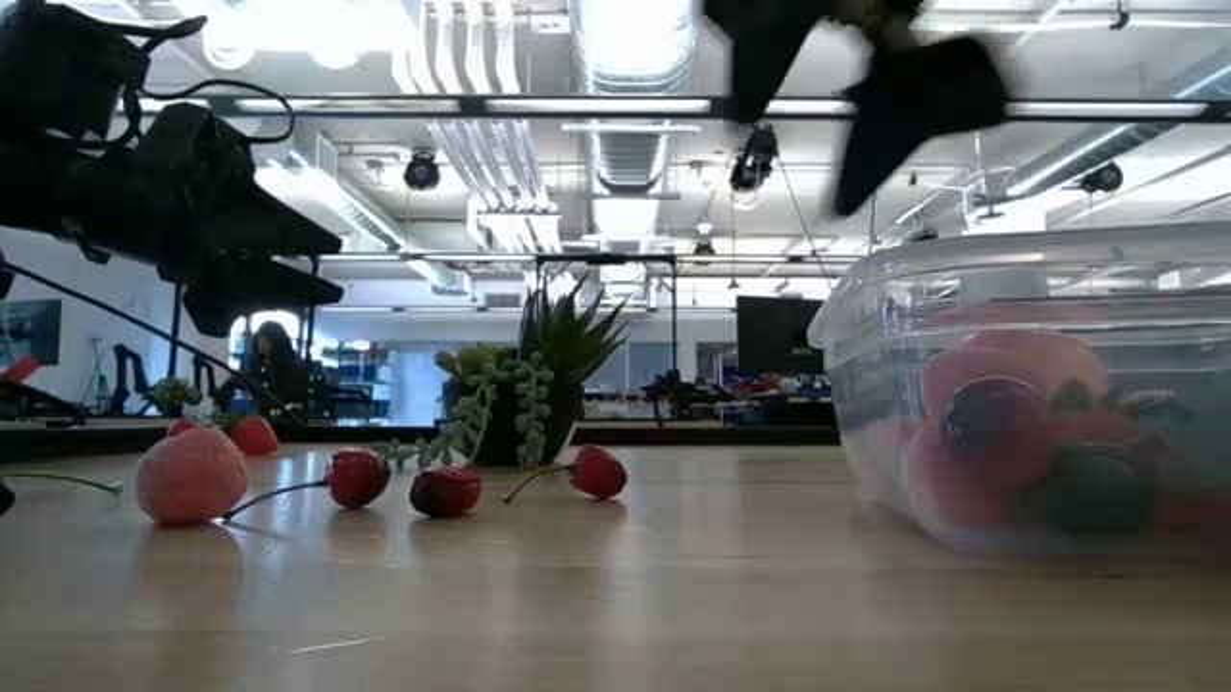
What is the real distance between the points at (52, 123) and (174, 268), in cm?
10.4
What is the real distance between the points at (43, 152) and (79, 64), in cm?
5.7
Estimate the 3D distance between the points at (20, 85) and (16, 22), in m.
0.040
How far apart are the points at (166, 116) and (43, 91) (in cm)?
10.0
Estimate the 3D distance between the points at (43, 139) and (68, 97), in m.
0.029
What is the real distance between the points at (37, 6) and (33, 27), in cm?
1.3
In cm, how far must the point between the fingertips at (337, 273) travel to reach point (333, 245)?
3.3
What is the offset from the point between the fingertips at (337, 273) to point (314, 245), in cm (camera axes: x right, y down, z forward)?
0.1, -1.4, -3.6
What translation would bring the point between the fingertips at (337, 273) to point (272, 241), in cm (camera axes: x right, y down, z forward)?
-1.7, -1.4, -5.1
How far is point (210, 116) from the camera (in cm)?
34.2
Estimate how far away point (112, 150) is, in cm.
38.3
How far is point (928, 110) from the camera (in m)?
0.244
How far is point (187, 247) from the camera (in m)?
0.392
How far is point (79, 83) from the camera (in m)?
0.373
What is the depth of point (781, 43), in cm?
20.5
